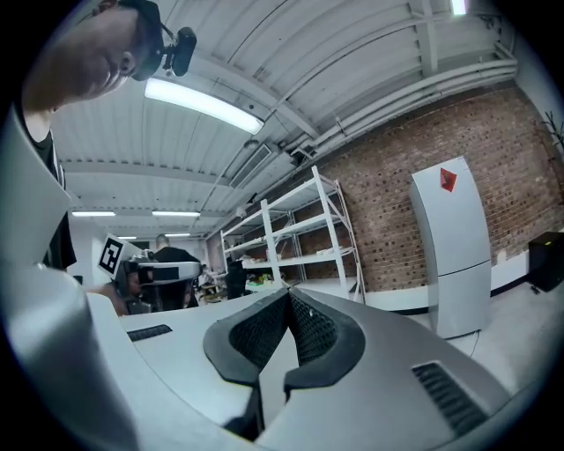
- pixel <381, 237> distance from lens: 1501 millimeters
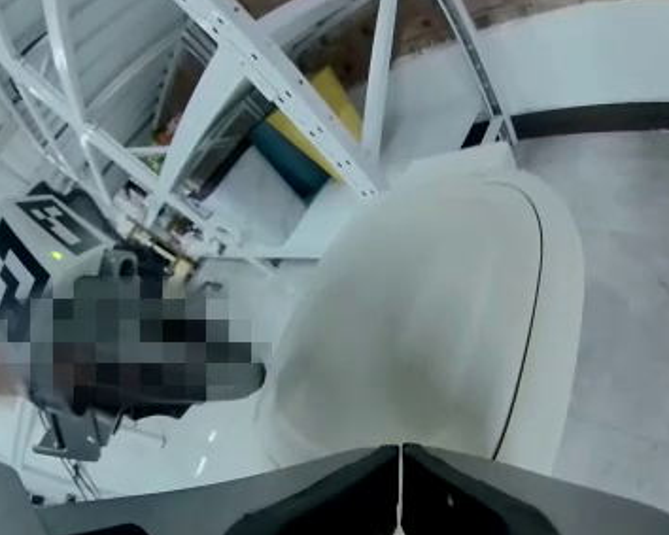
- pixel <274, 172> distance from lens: 897 millimeters
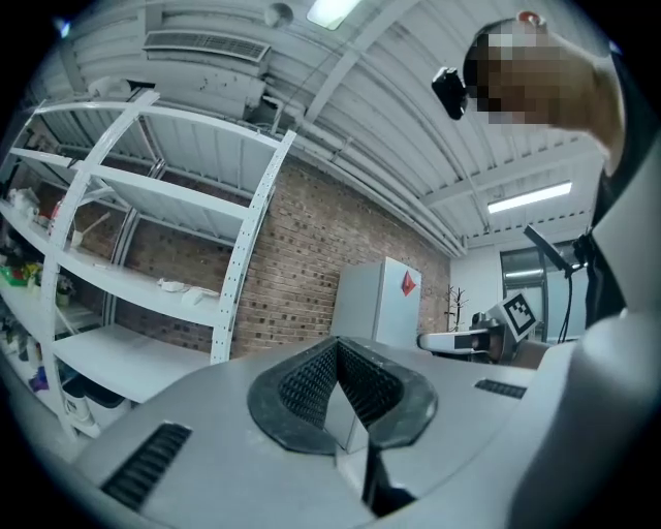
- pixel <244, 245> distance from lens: 550 millimeters
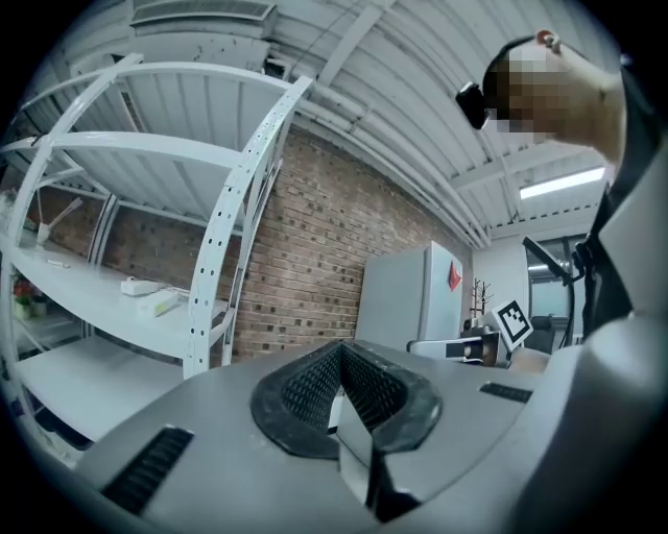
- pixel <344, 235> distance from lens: 1249 millimeters
